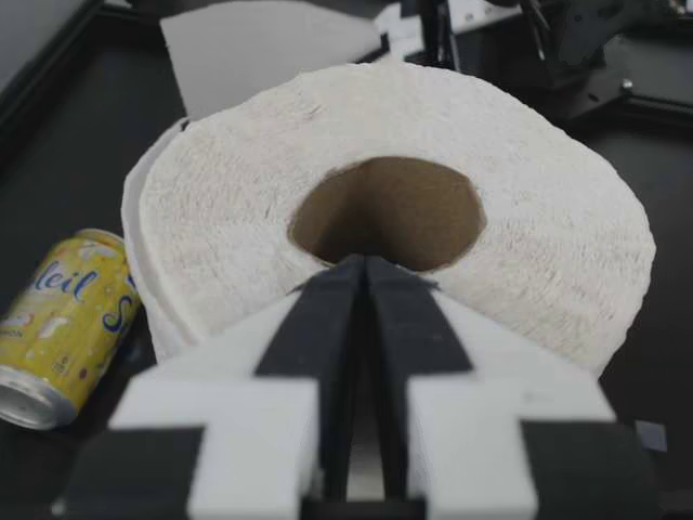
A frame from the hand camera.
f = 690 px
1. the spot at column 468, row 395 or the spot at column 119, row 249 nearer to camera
The spot at column 468, row 395 is nearer.
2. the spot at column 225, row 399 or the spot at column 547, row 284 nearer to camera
The spot at column 225, row 399 is nearer.
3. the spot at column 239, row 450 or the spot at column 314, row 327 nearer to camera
The spot at column 239, row 450 is nearer.
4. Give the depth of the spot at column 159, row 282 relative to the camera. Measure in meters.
I'd say 0.120 m.
